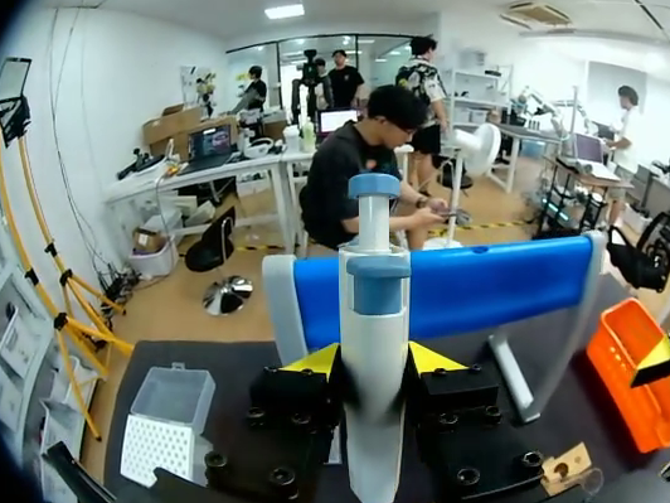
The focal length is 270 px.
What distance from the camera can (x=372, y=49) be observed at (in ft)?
13.884

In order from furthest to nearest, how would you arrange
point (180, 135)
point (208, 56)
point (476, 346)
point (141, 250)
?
1. point (208, 56)
2. point (180, 135)
3. point (141, 250)
4. point (476, 346)

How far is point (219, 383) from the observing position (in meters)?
0.374

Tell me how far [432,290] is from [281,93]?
575.5 cm

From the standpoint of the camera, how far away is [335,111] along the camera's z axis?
170.2cm

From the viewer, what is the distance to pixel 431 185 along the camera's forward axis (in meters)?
2.867

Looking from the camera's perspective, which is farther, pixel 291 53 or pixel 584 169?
pixel 291 53

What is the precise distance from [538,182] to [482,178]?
0.810 metres

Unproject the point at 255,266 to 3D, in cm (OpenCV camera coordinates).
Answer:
(-60.0, 11.4, 194.1)

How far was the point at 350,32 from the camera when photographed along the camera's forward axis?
156.40 inches

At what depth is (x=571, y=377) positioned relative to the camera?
27.7 cm

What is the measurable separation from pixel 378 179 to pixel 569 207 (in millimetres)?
2646

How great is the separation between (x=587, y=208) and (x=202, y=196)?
395.2cm

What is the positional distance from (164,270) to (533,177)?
4578 mm

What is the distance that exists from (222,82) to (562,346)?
18.913 ft

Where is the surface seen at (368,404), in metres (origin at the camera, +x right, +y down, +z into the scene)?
(0.010, 0.055, 0.085)

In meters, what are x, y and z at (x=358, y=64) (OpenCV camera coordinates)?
(0.341, -3.740, 4.422)

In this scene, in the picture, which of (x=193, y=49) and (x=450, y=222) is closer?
(x=450, y=222)

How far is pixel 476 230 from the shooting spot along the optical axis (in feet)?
6.660

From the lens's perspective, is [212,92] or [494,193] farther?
[212,92]

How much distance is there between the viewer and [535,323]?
0.388 meters

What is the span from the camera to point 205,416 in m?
0.300

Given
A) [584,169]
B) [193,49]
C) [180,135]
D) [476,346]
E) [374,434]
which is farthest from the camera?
[193,49]
